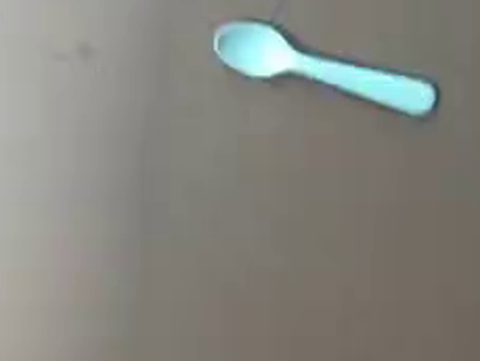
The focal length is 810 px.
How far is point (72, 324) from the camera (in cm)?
60.9
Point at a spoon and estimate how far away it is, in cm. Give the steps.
Location: (256, 49)
Opposite edges: (214, 39), (436, 93)
Size in pixels = √((436 - 214)² + (93 - 39)²) = 228 px
Real size ≈ 15.8 cm
Depth = focal length × real size / size in pixels = 810 × 15.8 / 228 = 56.1 cm
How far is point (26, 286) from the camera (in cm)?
60.2
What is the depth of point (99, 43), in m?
0.555
